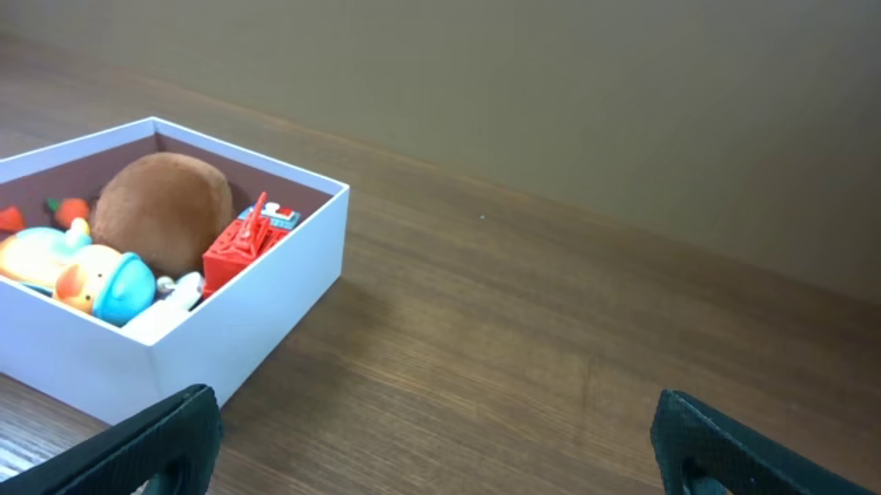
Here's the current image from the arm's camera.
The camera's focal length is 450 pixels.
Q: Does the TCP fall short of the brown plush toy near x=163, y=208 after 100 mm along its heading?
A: Yep
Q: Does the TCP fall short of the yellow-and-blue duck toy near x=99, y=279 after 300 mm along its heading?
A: Nope
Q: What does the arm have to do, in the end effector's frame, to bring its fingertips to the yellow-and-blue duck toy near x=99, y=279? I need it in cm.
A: In gripper coordinates, the offset from the fingertips to the yellow-and-blue duck toy near x=99, y=279 is 21.2 cm left, 6.3 cm down and 17.0 cm forward.
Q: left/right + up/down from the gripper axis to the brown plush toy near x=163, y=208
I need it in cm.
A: To center the brown plush toy near x=163, y=208 on the tool axis, the gripper moves 19.1 cm left and 3.3 cm down.
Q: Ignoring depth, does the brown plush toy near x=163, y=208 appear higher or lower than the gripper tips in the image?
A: In the image, the brown plush toy near x=163, y=208 appears higher than the gripper tips.
